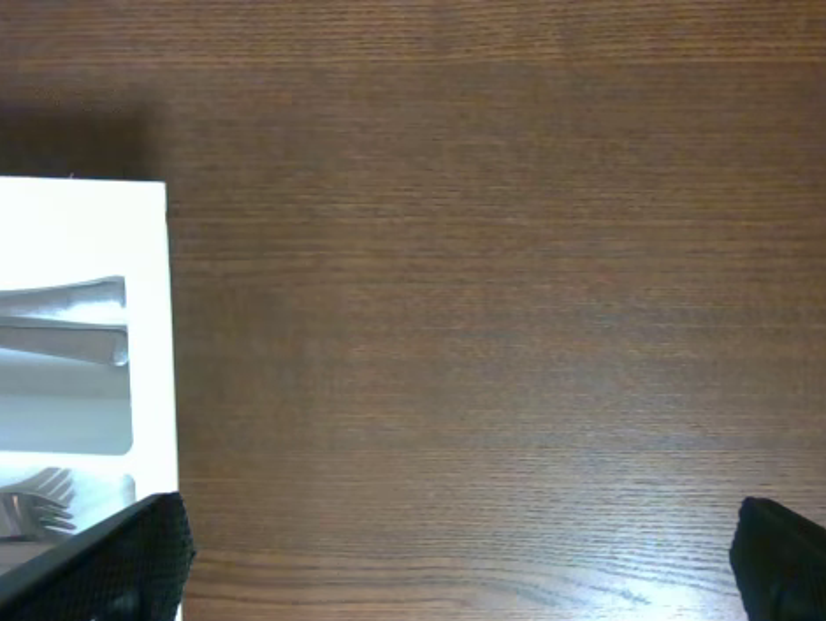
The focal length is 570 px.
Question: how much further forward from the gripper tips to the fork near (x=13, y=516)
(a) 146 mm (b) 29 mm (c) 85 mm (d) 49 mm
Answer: a

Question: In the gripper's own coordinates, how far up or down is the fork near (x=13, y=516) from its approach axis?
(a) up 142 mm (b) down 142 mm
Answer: b

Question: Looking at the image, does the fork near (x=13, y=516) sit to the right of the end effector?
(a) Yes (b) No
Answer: b

